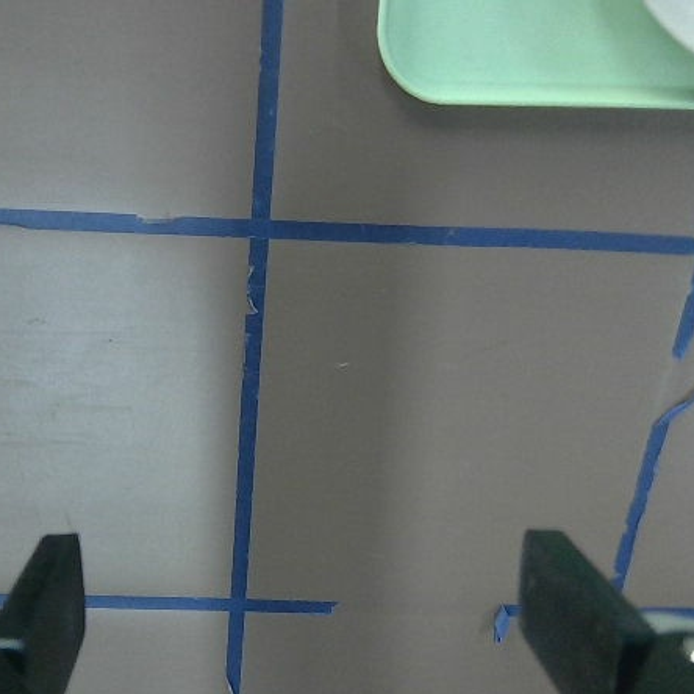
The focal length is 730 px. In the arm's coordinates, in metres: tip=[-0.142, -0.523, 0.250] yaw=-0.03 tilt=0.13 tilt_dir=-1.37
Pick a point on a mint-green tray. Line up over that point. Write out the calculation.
Mint-green tray: at (532, 53)
Where the gripper would land: (263, 293)
Gap right in the picture ≈ 0.131 m
Gap up in the picture ≈ 0.115 m
Picture right, in the arm's axes = (cos(yaw), sin(yaw)) = (cos(-0.03), sin(-0.03)) = (1.000, -0.030)
Picture up, in the arm's axes = (-sin(yaw), cos(yaw)) = (0.030, 1.000)
Move = gap right × picture right + gap up × picture up = 0.131 × (1.000, -0.030) + 0.115 × (0.030, 1.000) = (0.134, 0.111) m
Target = tip + move = (-0.142, -0.523) + (0.134, 0.111) = (-0.008, -0.412) m
Length of the move = √(0.134² + 0.111²) = 0.174 m
Lined up to begin with (within 0.02 m)? 0.174 ≥ 0.02, so no
